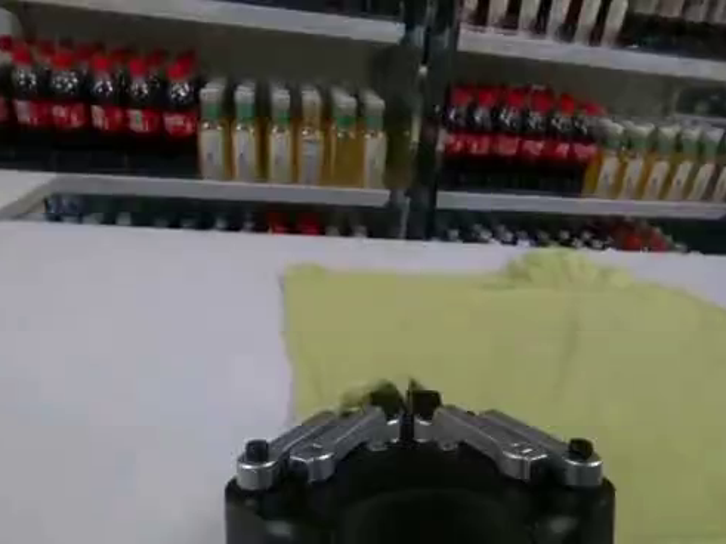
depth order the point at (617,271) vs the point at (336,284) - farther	The point at (617,271)
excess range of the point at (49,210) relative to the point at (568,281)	608 millimeters
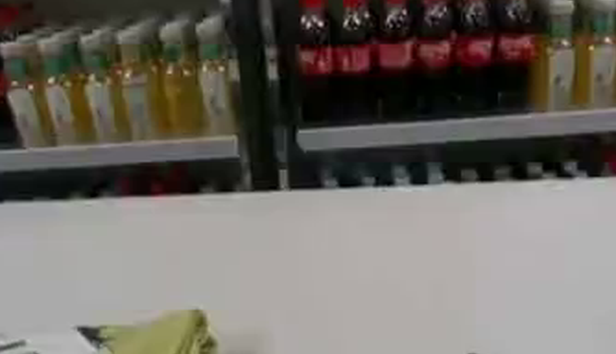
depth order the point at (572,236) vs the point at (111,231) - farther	The point at (111,231)
